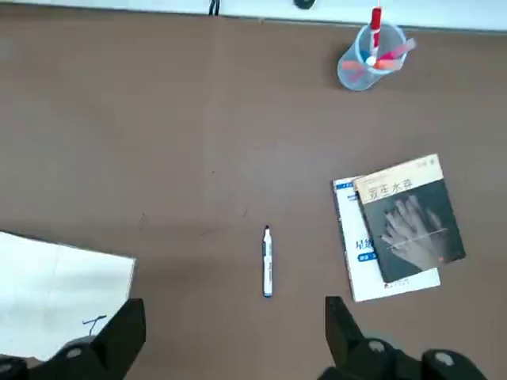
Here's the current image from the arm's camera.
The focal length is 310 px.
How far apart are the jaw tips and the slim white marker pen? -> approximately 17.1 inches
